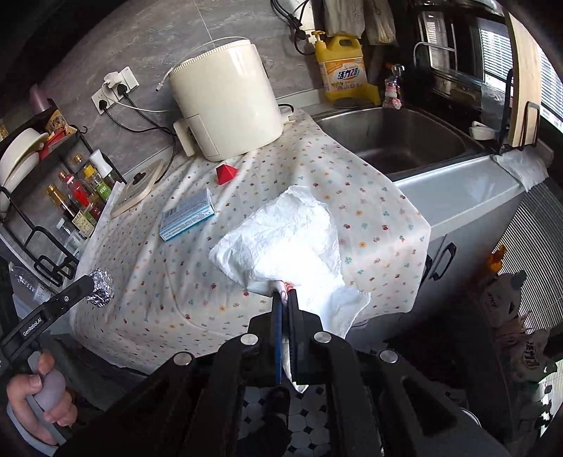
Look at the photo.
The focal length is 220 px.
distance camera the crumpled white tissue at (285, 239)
12.2 centimeters.

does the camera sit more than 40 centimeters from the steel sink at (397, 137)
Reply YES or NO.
YES.

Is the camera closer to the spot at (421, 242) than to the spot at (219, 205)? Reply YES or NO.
YES.

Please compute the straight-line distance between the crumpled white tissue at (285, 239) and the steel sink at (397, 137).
58.9 centimeters.

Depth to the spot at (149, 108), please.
49.8 centimeters.

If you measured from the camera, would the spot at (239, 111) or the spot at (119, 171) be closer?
The spot at (239, 111).

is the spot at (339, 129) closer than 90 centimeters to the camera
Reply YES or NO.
YES.

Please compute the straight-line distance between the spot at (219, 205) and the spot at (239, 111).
20.3 centimeters.

